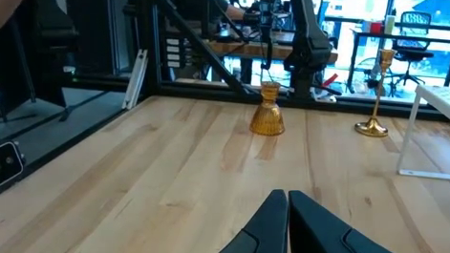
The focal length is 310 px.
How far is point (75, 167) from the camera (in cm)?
43.5
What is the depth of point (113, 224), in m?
0.33
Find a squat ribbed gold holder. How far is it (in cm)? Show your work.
Pixel: (267, 122)
Opposite edges: (267, 82), (267, 135)
Size in the image = 135 - 82 = 53 px
True size ≈ 9.7 cm
Depth = focal length × true size / size in the image = 310 × 9.7 / 53 = 56.7 cm
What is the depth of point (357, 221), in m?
0.36
